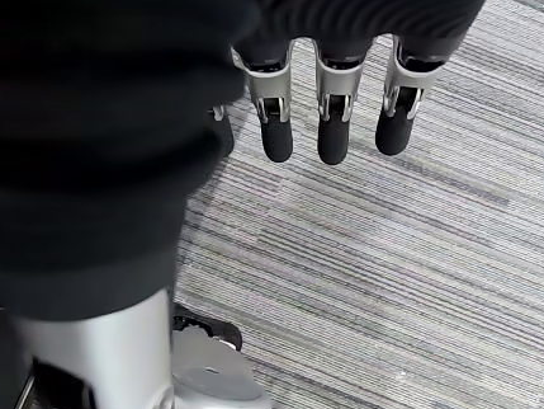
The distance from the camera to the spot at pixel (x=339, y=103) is 0.177 m.
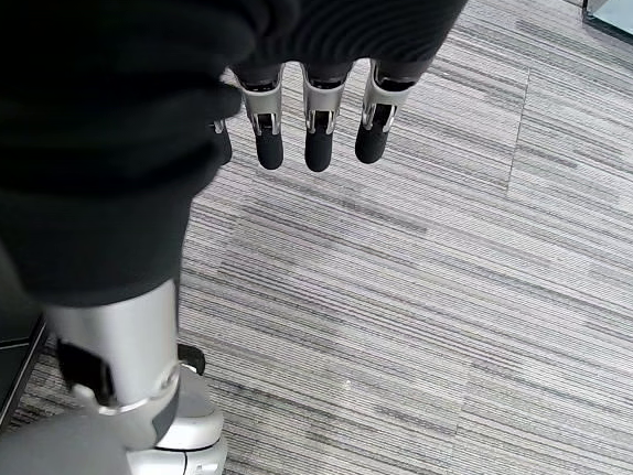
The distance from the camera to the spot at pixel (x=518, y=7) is 0.792 m.
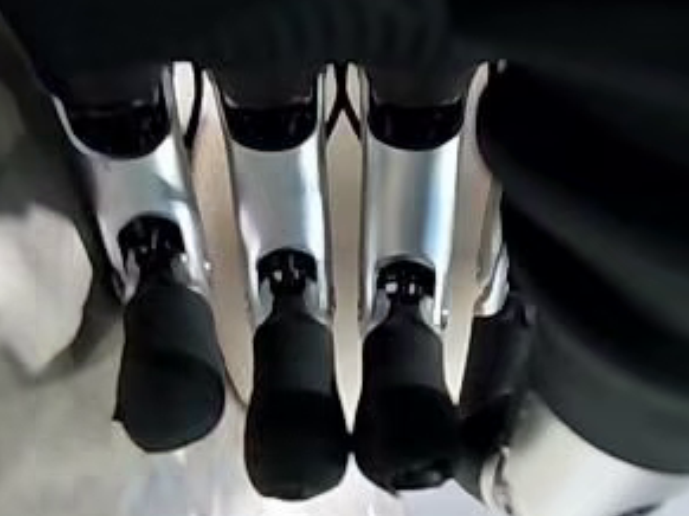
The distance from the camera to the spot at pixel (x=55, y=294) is 0.116 m.
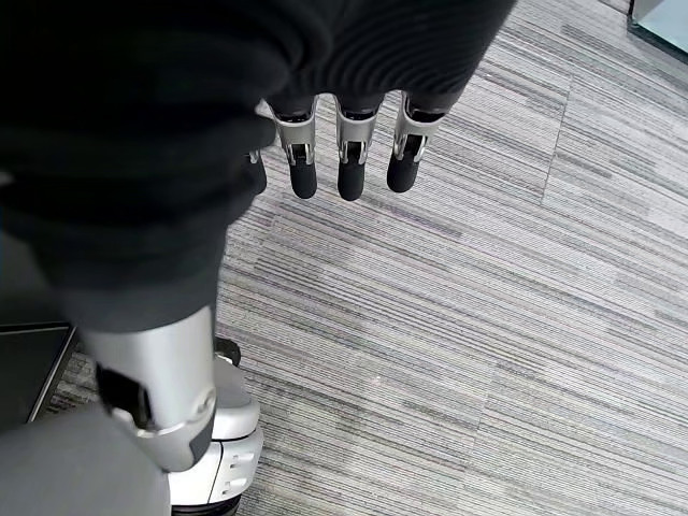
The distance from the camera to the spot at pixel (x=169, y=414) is 0.091 m.
